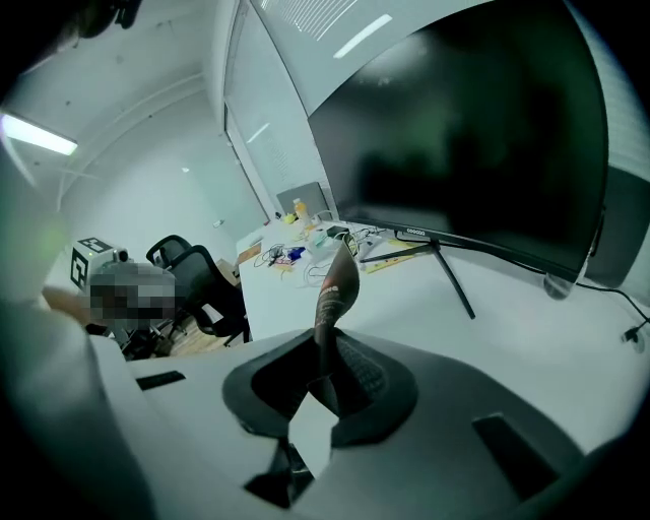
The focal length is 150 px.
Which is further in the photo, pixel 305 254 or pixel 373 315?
pixel 305 254

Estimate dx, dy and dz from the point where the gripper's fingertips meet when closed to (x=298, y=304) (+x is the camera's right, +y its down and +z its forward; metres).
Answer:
(-0.068, 0.086, 0.324)

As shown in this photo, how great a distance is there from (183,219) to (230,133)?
5.520 ft

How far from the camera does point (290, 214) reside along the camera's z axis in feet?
4.116

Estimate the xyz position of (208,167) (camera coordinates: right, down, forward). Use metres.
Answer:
(-1.988, -1.542, 2.059)

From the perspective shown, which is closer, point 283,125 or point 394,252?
point 394,252

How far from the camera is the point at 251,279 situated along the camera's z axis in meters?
0.683

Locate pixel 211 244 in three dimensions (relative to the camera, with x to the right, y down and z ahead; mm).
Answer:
(-2076, -224, 2471)

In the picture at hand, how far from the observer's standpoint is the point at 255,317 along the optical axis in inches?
17.68

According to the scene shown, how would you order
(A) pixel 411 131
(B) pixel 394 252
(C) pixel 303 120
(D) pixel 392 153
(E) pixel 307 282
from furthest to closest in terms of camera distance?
1. (C) pixel 303 120
2. (E) pixel 307 282
3. (B) pixel 394 252
4. (D) pixel 392 153
5. (A) pixel 411 131

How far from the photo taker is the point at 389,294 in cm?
33.7

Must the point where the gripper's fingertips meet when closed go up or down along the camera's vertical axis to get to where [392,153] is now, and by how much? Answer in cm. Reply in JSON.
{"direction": "up", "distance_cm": 25.2}

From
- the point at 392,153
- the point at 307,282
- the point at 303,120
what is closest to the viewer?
the point at 392,153

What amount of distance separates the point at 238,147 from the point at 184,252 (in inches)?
81.12

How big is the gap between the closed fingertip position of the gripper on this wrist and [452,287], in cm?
33.1

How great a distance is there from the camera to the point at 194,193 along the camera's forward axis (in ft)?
6.873

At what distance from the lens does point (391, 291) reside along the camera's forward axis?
1.113 feet

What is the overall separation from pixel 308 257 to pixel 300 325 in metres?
0.290

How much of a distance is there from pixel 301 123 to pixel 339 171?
1.561ft

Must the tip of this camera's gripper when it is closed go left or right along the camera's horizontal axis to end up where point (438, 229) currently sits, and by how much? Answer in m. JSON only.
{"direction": "right", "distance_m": 0.227}

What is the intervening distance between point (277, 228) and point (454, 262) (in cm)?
127.7

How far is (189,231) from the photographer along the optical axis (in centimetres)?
222.6

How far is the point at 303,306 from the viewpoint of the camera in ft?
1.366

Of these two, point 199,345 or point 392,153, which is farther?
point 199,345

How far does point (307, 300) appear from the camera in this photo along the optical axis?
430 millimetres

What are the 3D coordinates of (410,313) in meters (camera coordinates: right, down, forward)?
(0.174, 0.115, 0.275)

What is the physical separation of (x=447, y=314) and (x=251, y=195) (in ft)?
9.818
